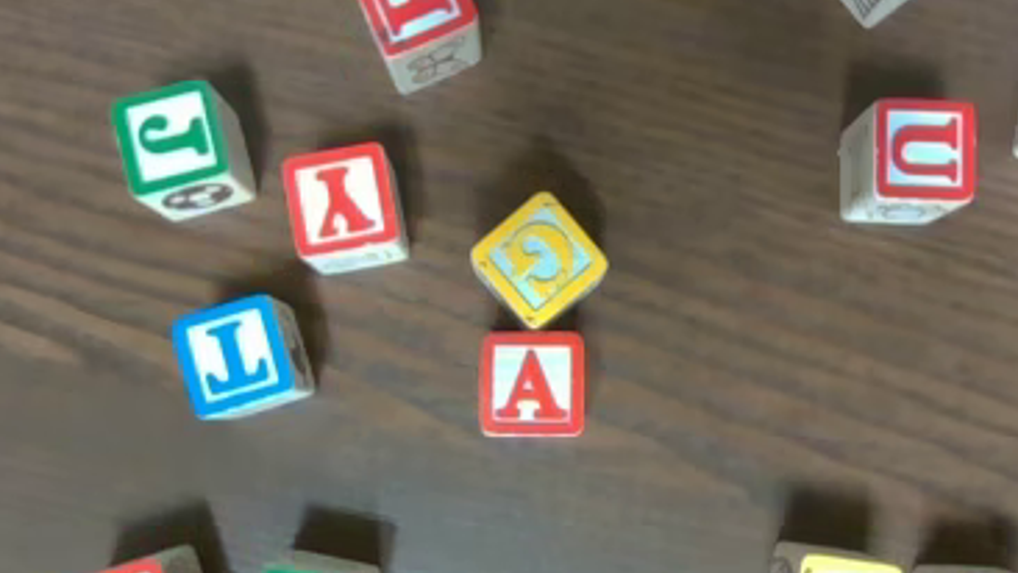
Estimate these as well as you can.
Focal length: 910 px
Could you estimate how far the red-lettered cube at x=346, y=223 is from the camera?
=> Looking through the camera, the red-lettered cube at x=346, y=223 is about 10.3 inches away.
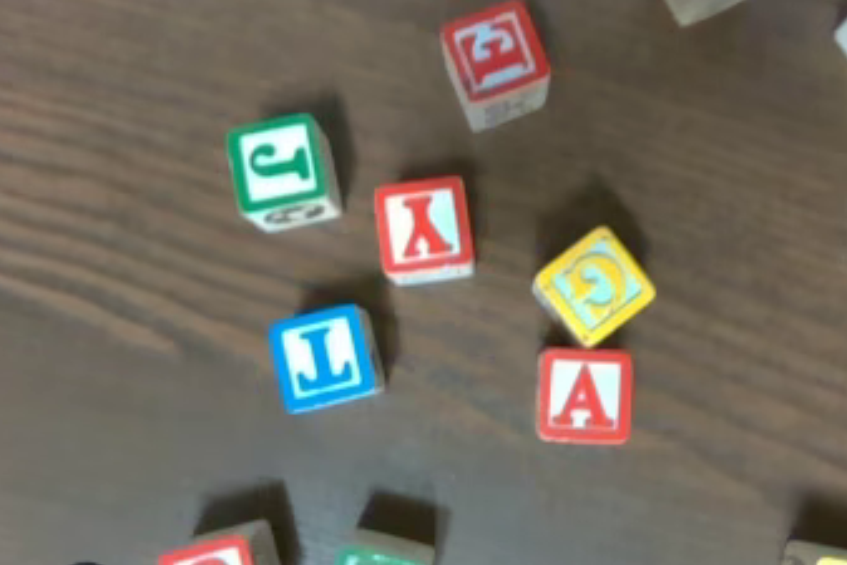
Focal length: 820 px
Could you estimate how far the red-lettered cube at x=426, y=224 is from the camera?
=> Looking through the camera, the red-lettered cube at x=426, y=224 is about 10.7 inches away.
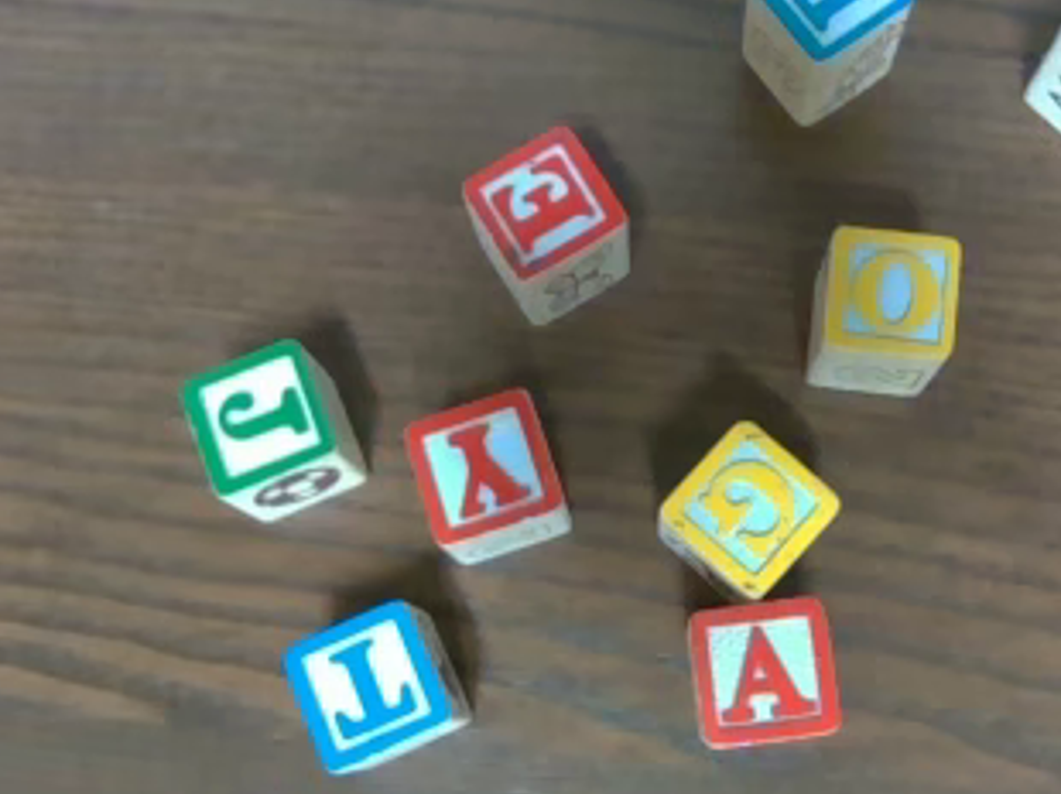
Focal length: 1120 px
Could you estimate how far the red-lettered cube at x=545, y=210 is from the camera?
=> Looking through the camera, the red-lettered cube at x=545, y=210 is about 10.2 inches away.
